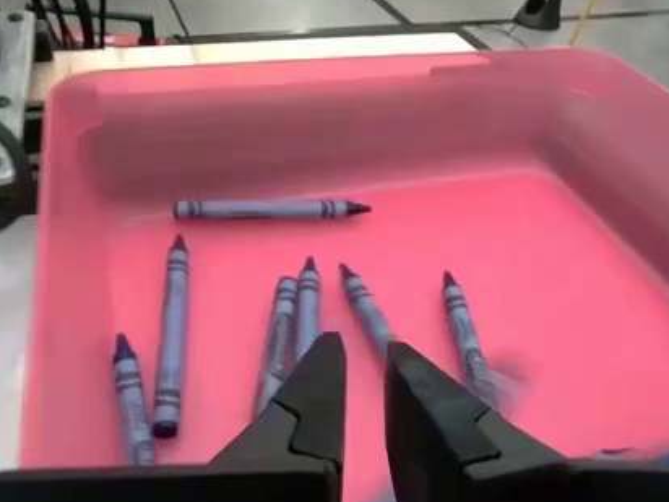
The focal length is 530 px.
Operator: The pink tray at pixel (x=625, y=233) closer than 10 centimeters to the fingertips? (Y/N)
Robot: N
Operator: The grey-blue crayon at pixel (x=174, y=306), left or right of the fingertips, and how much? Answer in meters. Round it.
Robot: 0.06 meters left
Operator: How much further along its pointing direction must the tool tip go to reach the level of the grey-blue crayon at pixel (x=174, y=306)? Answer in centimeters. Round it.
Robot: Around 8 centimeters
